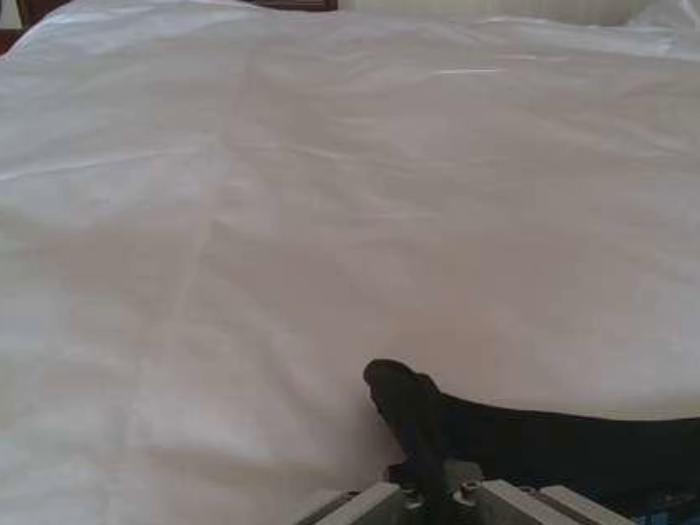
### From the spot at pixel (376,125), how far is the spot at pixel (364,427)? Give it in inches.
14.2 inches

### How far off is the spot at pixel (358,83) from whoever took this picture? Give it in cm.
67.1 centimetres

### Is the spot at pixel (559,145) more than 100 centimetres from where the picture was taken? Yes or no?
no

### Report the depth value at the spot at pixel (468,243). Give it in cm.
36.0 centimetres

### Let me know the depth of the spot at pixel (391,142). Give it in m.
0.510 metres

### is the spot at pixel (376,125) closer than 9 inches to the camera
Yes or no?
no

